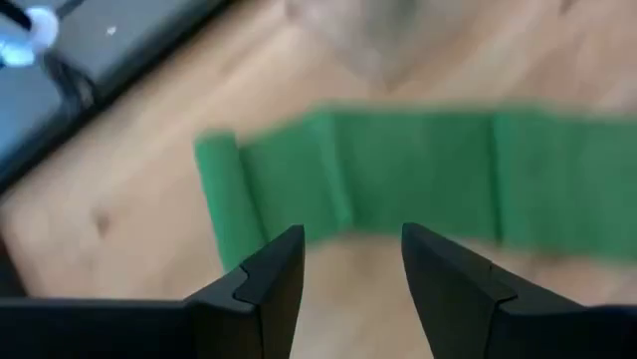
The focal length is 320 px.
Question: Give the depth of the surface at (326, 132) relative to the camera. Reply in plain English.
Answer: In this image, the depth of the surface at (326, 132) is roughly 25.1 cm.

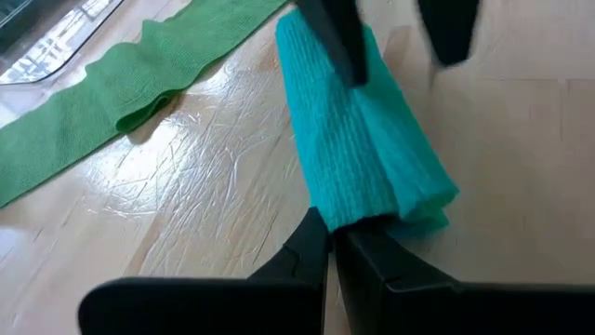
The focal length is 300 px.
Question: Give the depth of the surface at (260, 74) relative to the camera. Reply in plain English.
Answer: In this image, the depth of the surface at (260, 74) is roughly 18.5 cm.

